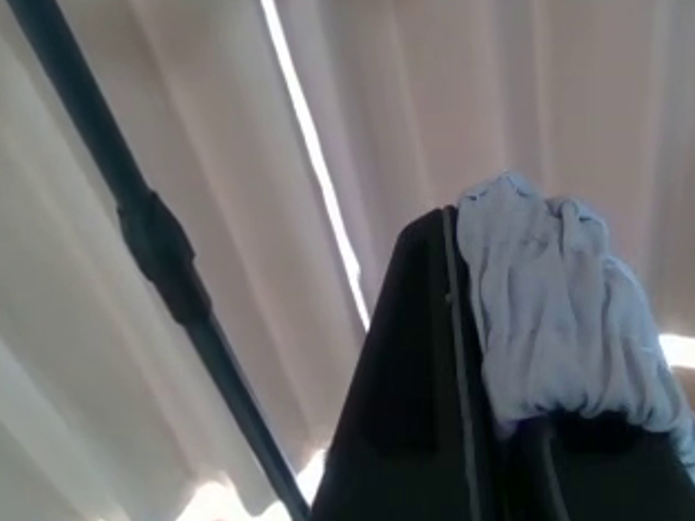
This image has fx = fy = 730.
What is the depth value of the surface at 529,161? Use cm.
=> Around 83cm
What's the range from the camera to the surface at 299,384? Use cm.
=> Around 103cm
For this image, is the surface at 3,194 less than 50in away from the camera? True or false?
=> True
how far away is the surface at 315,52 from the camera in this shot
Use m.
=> Around 0.72m
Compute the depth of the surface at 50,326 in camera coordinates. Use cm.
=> Around 92cm
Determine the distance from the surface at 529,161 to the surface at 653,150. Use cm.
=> Around 15cm
